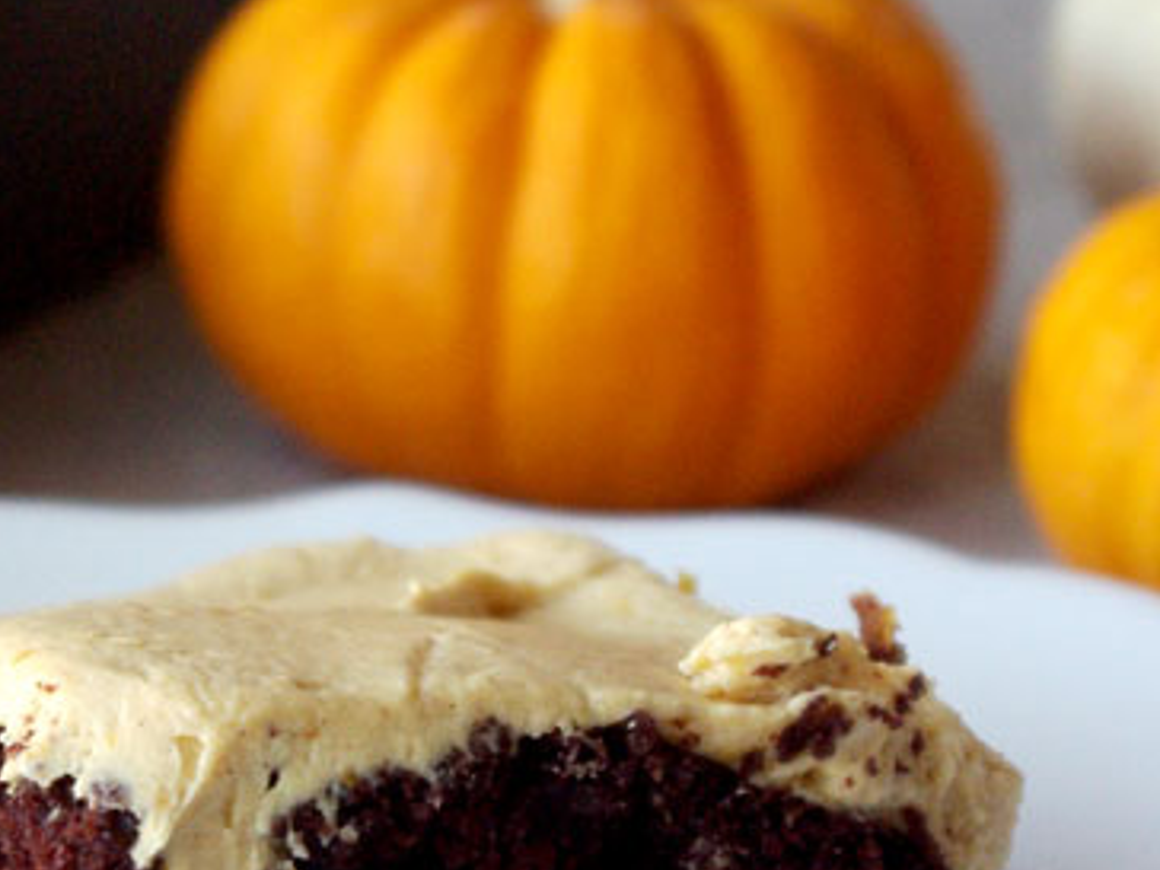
**What depth would a depth sensor at the camera report for the small orange pumpkin seen at (581,215) in m? Leave out the unit.**
0.453

